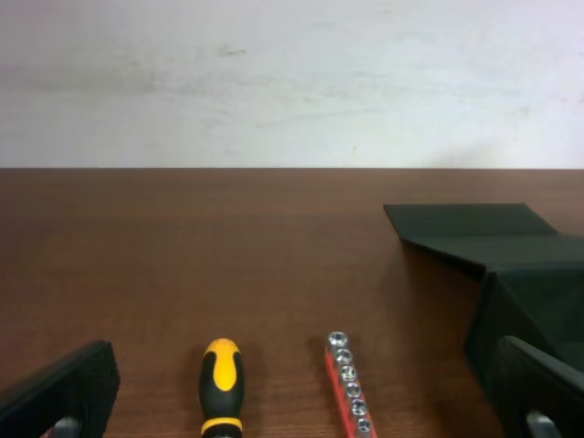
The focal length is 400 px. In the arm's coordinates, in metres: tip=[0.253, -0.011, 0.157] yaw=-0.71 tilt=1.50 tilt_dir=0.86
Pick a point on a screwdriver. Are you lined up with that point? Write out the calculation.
Screwdriver: at (223, 385)
Where the gripper would land if lowered vertically: below the picture
Error right in the picture: about -0.045 m
Error up in the picture: about 0.097 m
Picture right, in the arm's axes = (cos(yaw), sin(yaw)) = (cos(-0.71), sin(-0.71)) = (0.758, -0.652)
Picture up, in the arm's axes = (-sin(yaw), cos(yaw)) = (0.652, 0.758)
Move = error right * picture right + error up * picture up = -0.045 * (0.758, -0.652) + 0.097 * (0.652, 0.758) = (0.029, 0.103) m
Goal = tip + move = (0.253, -0.011) + (0.029, 0.103) = (0.282, 0.092) m
Distance to move = sqrt(0.029^2 + 0.103^2) = 0.107 m
Lined up (within 0.02 m)? 0.107 >= 0.02, so no
